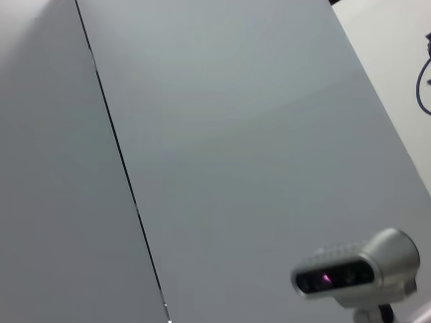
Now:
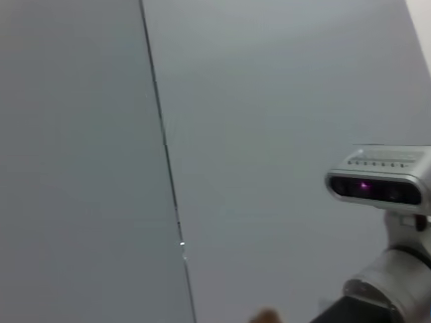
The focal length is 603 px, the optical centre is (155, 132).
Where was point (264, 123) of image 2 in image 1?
[244, 206]
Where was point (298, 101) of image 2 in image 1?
[275, 180]
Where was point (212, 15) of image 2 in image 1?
[177, 101]
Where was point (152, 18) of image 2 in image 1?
[117, 110]
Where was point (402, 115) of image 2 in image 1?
[381, 185]
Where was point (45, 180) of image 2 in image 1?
[25, 298]
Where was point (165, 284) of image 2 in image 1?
out of view
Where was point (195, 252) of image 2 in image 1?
out of view
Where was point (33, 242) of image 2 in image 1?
out of view
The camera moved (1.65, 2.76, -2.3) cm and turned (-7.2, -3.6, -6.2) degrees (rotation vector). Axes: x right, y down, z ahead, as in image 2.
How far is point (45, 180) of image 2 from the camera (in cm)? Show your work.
In image 1: (25, 298)
Lens distortion: small
Without the rotation = (25, 298) rotated by (7.2, 3.6, 6.2) degrees = (54, 205)
Shift in y = 205 - 180 = 25 px
Pixels from centre = 205 - 132 = 73 px
Depth = (focal length * move down - pixels from centre * move ahead) / shift = (603 * 2.76 - 73 * (-2.3)) / 25 = (1664.28 - (-167.9)) / 25 = 1832.18 / 25 = 73.3 cm
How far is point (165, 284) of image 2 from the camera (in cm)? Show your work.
In image 1: out of view, so can't triangulate
Depth by eye ≈ 87.3 cm
